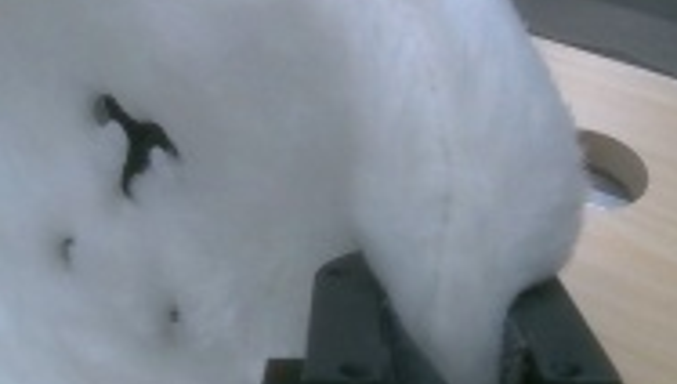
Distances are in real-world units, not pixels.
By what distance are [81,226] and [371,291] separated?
0.050 m

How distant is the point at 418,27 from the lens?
0.087 metres

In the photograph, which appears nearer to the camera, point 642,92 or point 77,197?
point 77,197

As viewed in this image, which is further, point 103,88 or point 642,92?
point 642,92

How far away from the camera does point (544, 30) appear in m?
1.581

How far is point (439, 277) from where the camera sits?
0.087 metres

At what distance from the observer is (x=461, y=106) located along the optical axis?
8.6cm

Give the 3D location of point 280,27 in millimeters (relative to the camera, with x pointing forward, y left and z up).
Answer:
(90, 6, 18)

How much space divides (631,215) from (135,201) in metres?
0.245

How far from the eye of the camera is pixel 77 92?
0.350ft

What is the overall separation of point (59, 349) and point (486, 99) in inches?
3.18

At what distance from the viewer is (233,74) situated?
93mm

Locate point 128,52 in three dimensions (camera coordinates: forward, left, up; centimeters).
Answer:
(9.8, 2.5, 1.7)

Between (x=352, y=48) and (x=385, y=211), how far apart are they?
0.060ft

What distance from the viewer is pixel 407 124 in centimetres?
8.6

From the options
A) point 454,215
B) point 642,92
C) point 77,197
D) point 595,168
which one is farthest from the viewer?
point 642,92

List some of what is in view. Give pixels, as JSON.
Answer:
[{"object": "white plush toy", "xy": [208, 139]}]

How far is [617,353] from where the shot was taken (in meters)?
0.258
